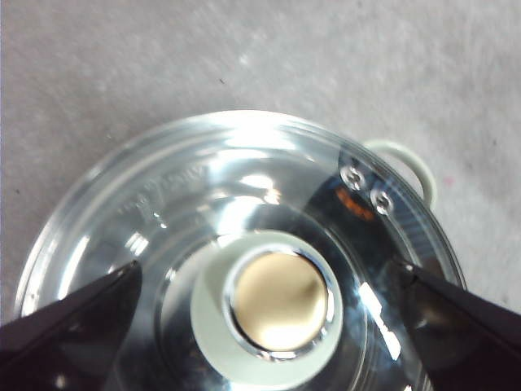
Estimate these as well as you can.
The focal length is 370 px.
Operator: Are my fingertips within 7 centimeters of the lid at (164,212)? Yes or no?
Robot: No
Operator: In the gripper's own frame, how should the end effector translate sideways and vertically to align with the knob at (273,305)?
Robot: The gripper should go 0.3 centimeters right and 2.3 centimeters down.
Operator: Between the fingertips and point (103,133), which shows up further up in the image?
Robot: In the image, point (103,133) appears further up.
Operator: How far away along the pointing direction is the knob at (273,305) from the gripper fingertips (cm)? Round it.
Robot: Roughly 1 centimeter ahead of the tips.
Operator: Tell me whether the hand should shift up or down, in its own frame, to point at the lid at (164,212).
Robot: In the end effector's frame, the vertical direction toward the lid at (164,212) is down.
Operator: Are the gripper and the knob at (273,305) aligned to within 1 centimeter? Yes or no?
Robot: No
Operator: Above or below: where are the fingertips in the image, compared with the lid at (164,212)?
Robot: The fingertips appear below the lid at (164,212) in the image.
